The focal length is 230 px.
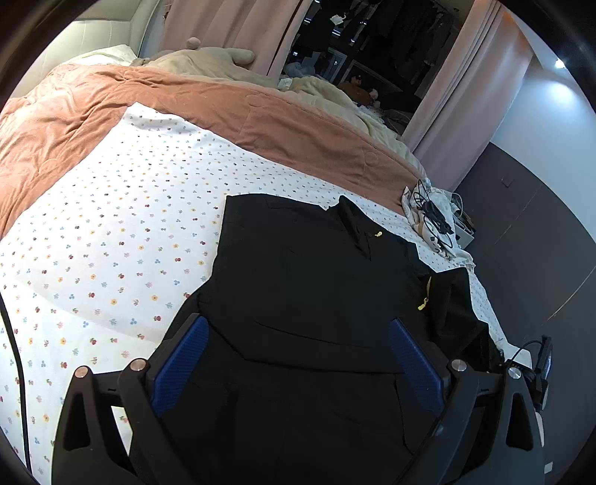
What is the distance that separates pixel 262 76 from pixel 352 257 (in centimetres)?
92.7

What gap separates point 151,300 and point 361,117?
83.0 centimetres

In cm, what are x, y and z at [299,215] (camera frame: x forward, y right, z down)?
(39.1, 0.6, -6.1)

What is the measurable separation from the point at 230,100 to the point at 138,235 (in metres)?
0.43

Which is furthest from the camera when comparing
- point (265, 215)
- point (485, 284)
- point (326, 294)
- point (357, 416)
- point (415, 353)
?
point (485, 284)

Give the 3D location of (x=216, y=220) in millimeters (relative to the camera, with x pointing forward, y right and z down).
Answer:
(321, -117, -44)

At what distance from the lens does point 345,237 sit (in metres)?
0.41

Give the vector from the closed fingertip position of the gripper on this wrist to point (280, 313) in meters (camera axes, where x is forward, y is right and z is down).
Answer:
(0.112, -0.016, 0.034)

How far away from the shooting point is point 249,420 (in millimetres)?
153

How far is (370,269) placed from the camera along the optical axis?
14.73 inches

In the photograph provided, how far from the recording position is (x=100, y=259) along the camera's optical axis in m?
0.19

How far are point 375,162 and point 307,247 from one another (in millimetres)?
468

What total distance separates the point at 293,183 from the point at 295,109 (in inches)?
9.49

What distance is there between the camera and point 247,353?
0.643ft

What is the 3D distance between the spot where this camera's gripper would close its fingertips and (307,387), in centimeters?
12.0

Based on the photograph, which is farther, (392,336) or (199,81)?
(199,81)

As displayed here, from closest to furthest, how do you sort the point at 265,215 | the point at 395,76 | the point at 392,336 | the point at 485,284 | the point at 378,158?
the point at 392,336, the point at 265,215, the point at 378,158, the point at 485,284, the point at 395,76

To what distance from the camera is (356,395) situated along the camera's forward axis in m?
0.20

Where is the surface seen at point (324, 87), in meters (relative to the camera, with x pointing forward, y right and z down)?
(0.769, 0.120, -0.675)

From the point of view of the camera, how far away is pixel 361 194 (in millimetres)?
617

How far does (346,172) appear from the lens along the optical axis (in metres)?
0.62

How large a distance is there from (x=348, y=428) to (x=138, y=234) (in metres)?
0.33

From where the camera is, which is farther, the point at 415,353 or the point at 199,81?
the point at 199,81

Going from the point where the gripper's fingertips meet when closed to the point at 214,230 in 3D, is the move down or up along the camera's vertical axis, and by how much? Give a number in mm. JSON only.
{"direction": "up", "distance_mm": 64}

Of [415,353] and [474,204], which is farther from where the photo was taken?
[474,204]

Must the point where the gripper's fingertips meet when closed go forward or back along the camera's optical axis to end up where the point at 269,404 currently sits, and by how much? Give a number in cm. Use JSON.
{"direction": "forward", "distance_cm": 4.1}

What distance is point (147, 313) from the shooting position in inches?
7.34
